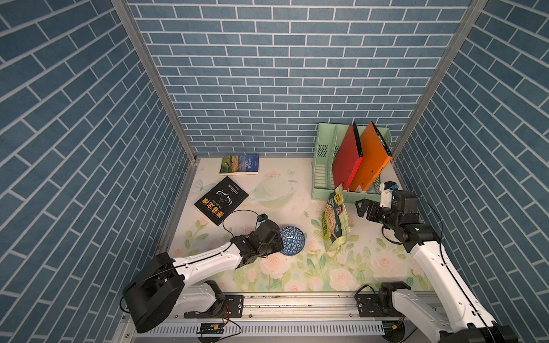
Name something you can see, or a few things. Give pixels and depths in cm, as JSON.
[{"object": "green oats bag", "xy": [336, 228], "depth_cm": 81.0}, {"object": "blue landscape book", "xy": [231, 165], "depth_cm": 117.9}, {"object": "red folder", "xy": [349, 164], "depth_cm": 83.9}]
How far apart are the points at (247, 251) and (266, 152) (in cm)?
73.6
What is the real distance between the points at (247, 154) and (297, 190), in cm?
39.7
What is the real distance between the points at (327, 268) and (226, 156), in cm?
79.6
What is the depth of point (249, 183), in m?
1.11
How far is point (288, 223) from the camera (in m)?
0.95
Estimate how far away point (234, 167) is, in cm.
117.2
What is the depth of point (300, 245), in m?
0.84
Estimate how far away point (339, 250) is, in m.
0.88
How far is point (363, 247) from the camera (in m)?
0.90
